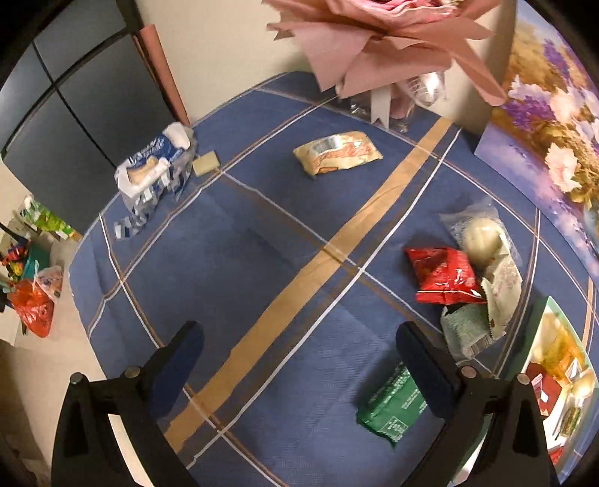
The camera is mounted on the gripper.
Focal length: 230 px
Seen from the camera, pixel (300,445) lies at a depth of 16 cm.
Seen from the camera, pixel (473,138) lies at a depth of 30 cm.
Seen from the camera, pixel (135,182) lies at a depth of 29 cm.
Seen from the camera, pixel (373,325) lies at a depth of 20 cm.
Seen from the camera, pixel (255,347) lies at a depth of 20 cm.
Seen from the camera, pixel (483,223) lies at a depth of 19 cm.
